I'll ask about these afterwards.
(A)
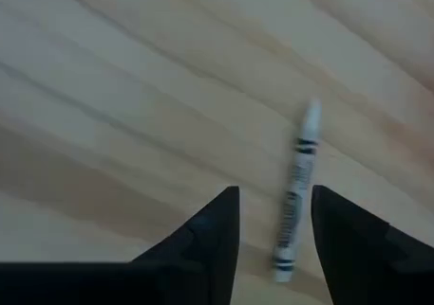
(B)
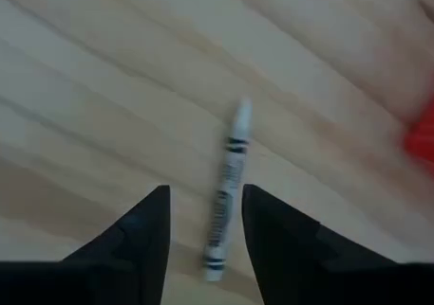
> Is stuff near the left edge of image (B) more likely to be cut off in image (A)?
no
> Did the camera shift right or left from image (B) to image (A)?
left
